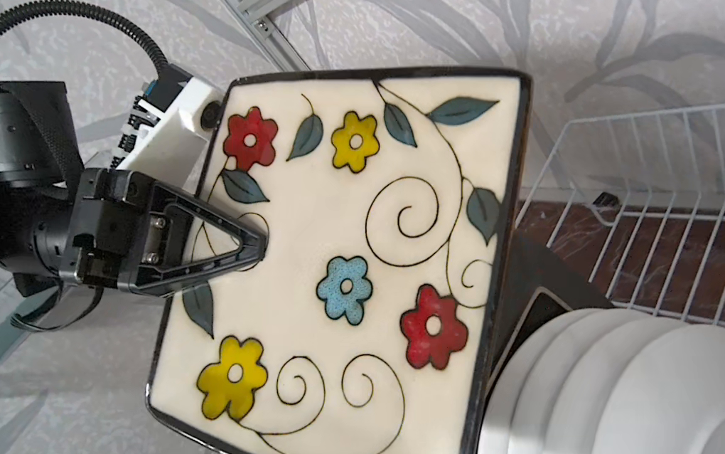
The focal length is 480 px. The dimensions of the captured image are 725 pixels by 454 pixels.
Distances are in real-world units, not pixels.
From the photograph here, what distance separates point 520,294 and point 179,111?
10.22 inches

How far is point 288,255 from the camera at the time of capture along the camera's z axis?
291mm

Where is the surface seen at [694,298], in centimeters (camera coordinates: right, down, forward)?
(32.5, 6.5, 43.3)

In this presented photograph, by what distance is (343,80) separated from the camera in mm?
291

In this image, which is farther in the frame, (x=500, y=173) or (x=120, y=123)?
(x=120, y=123)

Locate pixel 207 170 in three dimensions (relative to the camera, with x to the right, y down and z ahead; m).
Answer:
(-0.101, -0.035, 0.334)

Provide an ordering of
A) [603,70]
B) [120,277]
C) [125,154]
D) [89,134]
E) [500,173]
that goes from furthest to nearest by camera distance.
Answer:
1. [89,134]
2. [603,70]
3. [125,154]
4. [120,277]
5. [500,173]

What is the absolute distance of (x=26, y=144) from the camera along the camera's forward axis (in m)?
0.33

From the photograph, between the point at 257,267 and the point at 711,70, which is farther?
the point at 711,70

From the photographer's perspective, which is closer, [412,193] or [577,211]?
[412,193]

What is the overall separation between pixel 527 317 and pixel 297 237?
6.45 inches

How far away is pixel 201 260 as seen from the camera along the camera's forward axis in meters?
0.30

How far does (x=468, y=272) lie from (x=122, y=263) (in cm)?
21.3

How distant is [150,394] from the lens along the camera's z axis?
310mm

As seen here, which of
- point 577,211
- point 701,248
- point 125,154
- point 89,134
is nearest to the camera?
point 125,154

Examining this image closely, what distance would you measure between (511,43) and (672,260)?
0.29m

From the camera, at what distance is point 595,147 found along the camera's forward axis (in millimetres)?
578

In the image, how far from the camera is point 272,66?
2.786 feet

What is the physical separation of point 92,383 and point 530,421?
683mm

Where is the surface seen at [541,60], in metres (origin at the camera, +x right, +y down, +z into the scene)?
(0.208, -0.179, 0.540)

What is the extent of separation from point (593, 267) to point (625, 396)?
31.2 centimetres

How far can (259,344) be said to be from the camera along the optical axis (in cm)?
28.6

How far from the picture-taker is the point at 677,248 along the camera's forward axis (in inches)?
18.64
